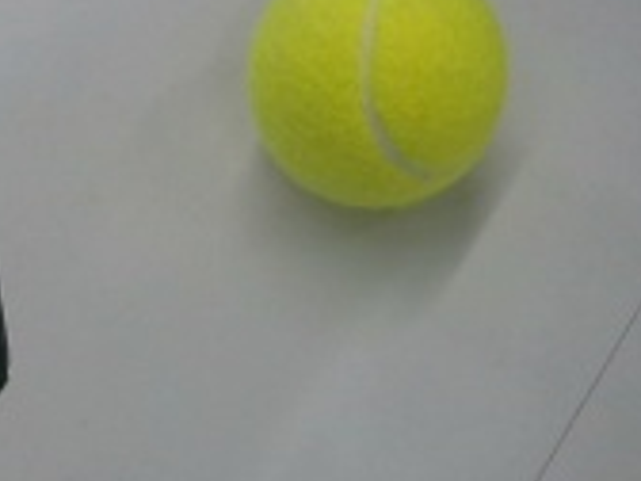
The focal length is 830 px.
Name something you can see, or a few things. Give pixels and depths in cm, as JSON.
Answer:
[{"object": "ball", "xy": [379, 74], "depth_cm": 18.7}]

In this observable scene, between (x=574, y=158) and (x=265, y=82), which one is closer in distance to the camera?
(x=265, y=82)

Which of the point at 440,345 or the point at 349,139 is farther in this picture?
the point at 440,345

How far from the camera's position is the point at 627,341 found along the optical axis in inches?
8.80

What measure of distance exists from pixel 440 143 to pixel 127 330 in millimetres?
94

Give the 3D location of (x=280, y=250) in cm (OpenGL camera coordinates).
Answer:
(-1.1, -0.3, -23.1)

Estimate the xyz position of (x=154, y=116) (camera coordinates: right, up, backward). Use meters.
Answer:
(-0.050, 0.037, -0.250)

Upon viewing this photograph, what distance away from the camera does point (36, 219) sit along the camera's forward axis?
0.232 metres

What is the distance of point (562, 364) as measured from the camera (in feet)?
0.720

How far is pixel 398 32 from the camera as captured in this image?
0.616ft

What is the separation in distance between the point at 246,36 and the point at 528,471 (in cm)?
15.6

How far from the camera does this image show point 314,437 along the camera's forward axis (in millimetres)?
207

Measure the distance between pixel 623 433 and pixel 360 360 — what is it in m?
0.071

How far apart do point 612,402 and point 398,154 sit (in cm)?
8.8

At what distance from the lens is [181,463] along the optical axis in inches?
7.95

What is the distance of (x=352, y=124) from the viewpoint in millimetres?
192

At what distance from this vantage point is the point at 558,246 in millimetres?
236
